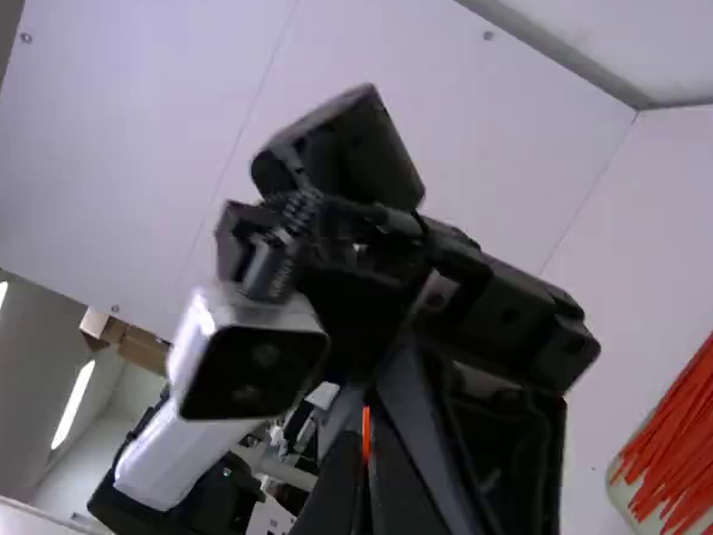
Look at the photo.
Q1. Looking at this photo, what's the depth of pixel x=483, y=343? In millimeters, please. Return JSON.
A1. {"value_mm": 163}

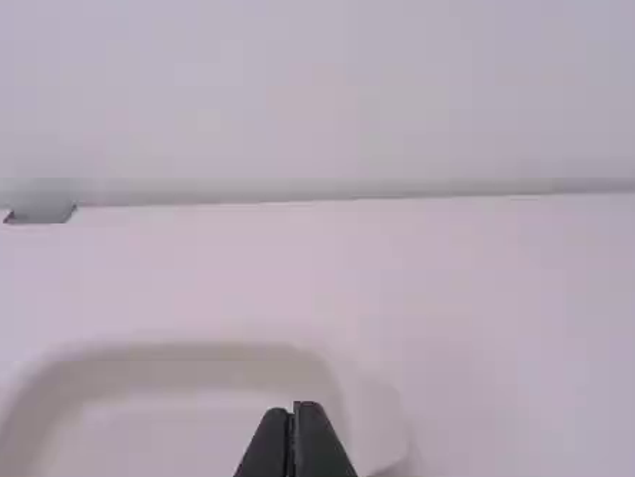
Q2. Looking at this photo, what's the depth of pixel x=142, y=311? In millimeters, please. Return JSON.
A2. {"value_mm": 425}

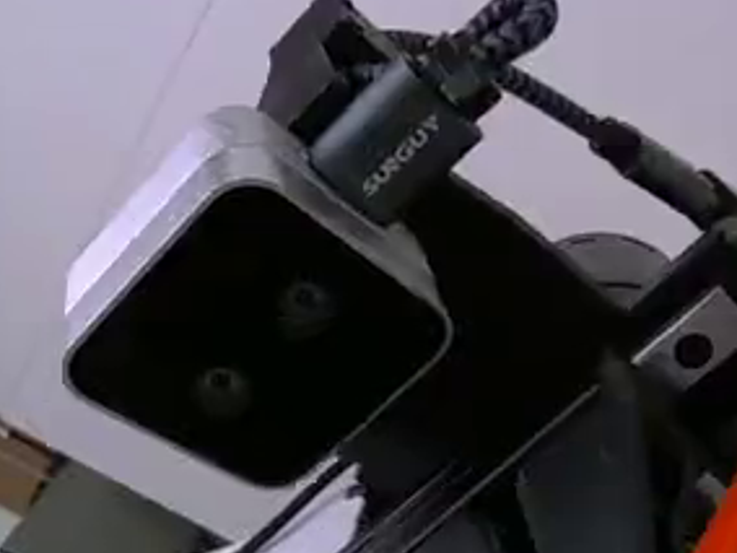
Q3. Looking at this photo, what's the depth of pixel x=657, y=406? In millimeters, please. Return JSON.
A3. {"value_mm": 139}

